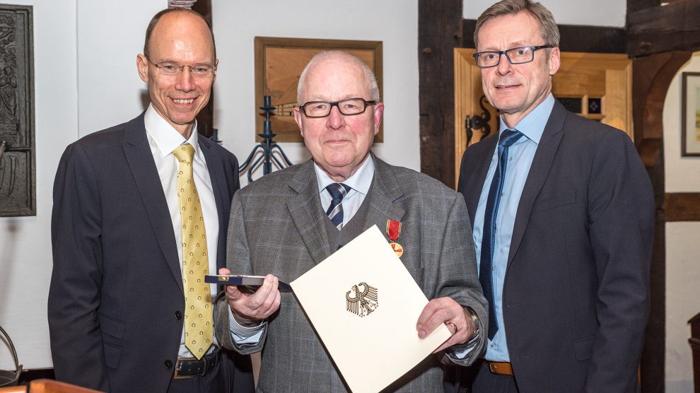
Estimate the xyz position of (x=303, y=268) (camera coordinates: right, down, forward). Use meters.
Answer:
(-0.12, 0.19, 1.72)

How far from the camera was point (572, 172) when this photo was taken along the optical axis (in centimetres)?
190

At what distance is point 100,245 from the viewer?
1.95 metres

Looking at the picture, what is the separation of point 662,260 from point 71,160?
468 cm

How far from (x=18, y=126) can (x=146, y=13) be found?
83 centimetres

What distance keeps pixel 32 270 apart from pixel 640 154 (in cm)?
419

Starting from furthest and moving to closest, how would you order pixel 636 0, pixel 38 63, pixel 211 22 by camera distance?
pixel 636 0, pixel 211 22, pixel 38 63

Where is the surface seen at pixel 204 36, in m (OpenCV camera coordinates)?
(-0.47, -0.51, 2.10)

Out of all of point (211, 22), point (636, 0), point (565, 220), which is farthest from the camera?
point (636, 0)

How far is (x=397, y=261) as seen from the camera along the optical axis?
1.57 meters

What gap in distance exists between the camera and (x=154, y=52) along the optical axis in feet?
6.84

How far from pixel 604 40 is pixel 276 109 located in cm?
246

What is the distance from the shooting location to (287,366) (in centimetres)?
171

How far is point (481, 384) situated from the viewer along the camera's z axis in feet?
6.72

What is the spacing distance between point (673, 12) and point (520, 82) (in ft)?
9.68

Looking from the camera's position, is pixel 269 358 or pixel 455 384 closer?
pixel 269 358

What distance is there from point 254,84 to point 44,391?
131 inches

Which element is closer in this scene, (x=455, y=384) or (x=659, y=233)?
(x=455, y=384)

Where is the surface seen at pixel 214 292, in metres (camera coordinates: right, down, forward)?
(-0.44, 0.31, 2.11)

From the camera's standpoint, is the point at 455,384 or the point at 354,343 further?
the point at 455,384

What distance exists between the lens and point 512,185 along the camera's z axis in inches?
80.1

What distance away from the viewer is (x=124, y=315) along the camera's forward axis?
76.6 inches

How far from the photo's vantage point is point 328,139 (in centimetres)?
177
